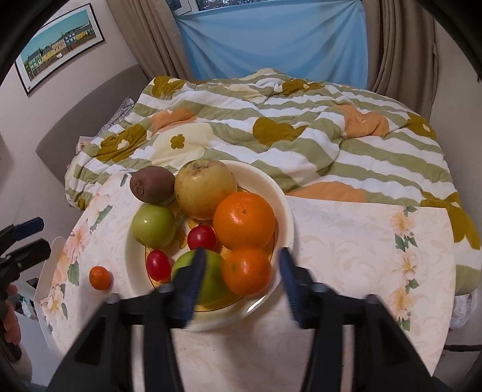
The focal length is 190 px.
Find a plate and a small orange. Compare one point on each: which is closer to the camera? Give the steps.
Plate: pixel (286, 211), depth ≈ 17.2 cm
Small orange: pixel (247, 271), depth ≈ 13.5 cm
Comparison: 13.5 < 17.2
Closer: small orange
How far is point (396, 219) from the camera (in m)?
0.171
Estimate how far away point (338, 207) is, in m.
0.217
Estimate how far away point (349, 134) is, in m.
0.516
